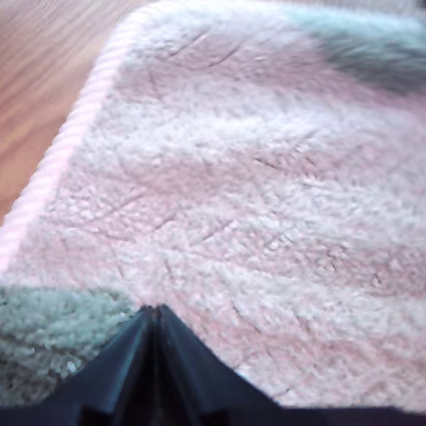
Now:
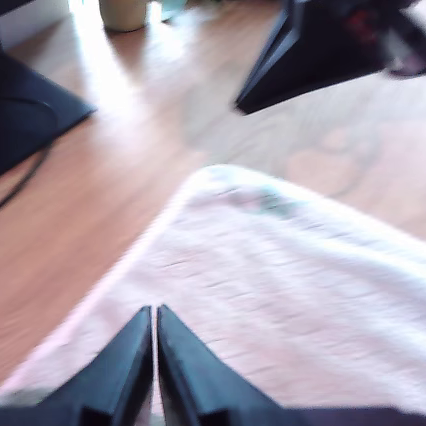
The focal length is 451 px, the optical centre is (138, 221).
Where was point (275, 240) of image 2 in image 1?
[281, 33]
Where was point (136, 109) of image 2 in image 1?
out of view
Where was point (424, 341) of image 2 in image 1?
out of view
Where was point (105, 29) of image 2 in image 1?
out of view
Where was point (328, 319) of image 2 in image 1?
[398, 139]
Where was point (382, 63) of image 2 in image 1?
out of view
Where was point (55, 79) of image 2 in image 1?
out of view
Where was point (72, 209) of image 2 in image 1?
out of view
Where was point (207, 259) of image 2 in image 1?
[173, 76]
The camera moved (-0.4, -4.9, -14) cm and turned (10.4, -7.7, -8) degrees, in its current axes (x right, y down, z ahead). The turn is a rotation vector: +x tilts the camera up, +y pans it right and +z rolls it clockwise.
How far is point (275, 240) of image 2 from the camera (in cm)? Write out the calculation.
In image 1: (281, 33)
Lens distortion: small
With the camera's turn undone = (281, 33) rotated by (-10.4, 7.7, 8) degrees = (361, 141)
Parallax in y = 141 - 240 = -99 px
Pixels from centre = 141 - 221 = -80 px
Depth = (focal length × move down - pixels from centre × move ahead) / parallax = (451 × (-4.9) - (-80) × (-14)) / (-99) = (-2209.9 - 1120) / (-99) = -3329.9 / (-99) = 33.6 cm
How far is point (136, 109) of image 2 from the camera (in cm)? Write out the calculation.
In image 1: out of view, so can't triangulate
Depth ≈ 45.1 cm
